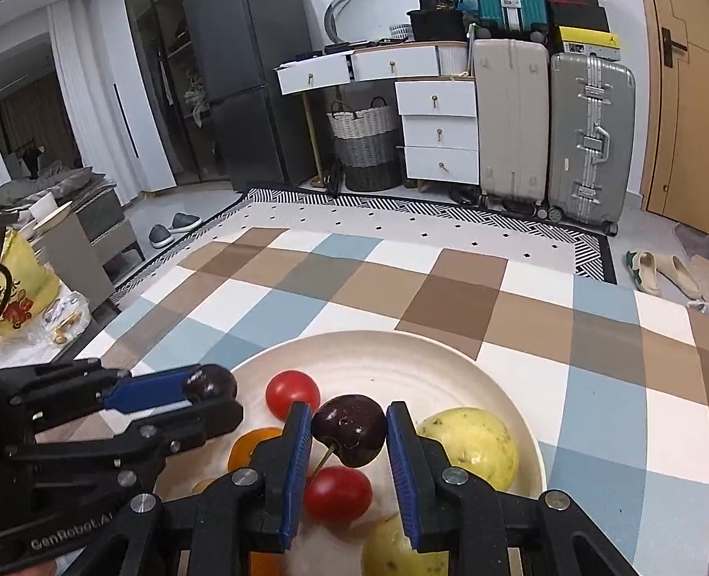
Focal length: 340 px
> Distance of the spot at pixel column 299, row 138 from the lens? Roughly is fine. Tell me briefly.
The spot at pixel column 299, row 138 has a depth from the camera of 189 centimeters.
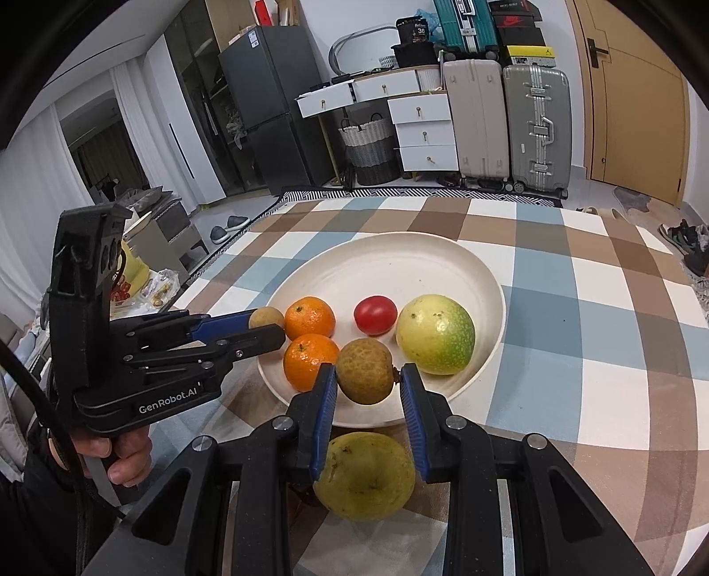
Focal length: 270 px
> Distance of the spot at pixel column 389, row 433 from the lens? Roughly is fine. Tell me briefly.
The spot at pixel column 389, row 433 has a depth from the camera of 16 centimeters.
